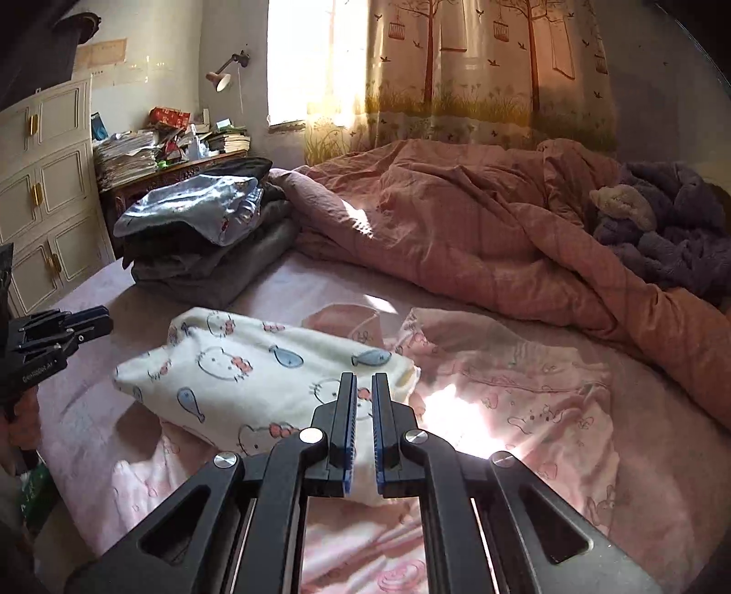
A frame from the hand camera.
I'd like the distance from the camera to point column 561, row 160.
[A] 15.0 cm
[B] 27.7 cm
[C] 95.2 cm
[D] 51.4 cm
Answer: [D] 51.4 cm
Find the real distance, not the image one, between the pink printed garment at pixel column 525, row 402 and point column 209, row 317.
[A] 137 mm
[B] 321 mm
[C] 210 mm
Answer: [B] 321 mm
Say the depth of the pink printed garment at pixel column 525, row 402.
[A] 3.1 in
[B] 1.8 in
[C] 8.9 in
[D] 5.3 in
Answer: [C] 8.9 in
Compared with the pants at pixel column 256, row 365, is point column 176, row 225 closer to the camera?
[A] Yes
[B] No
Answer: [B] No
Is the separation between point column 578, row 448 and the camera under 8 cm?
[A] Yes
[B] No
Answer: [B] No
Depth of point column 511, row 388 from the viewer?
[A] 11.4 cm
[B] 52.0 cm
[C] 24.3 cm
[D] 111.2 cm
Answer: [C] 24.3 cm
